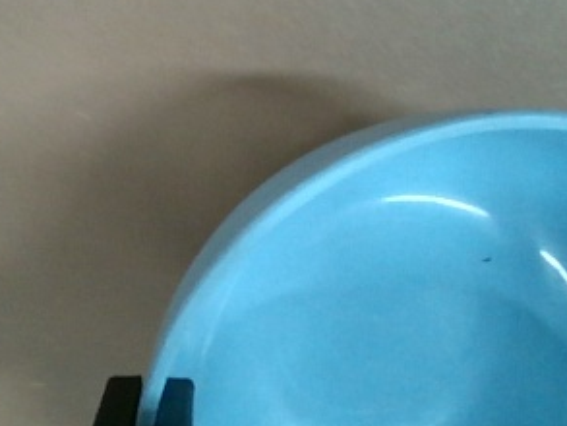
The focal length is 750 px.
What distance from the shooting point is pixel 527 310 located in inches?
7.86

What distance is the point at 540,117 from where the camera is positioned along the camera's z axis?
14.3cm

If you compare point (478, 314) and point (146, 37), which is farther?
point (478, 314)

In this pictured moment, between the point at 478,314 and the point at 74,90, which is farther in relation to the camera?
the point at 478,314

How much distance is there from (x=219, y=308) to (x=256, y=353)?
0.058ft

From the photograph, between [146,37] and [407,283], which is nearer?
[146,37]

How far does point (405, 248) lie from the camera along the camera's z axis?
0.193 m

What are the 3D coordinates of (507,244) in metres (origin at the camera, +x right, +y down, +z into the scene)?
(0.055, 0.008, 0.194)

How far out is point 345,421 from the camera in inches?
8.03

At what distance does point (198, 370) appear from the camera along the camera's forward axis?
0.183 m

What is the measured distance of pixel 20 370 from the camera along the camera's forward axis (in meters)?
0.199

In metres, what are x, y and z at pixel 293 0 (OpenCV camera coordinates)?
(0.002, -0.051, 0.180)

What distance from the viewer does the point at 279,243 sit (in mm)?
184

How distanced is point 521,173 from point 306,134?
51 mm

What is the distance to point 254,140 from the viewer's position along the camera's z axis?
190 mm

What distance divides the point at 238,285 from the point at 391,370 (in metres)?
0.049

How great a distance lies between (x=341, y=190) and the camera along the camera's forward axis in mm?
181

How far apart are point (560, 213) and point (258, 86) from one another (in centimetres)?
7.7

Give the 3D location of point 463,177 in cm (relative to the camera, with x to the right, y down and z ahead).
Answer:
(4.2, -0.9, 18.2)

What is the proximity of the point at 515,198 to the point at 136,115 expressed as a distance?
0.093m
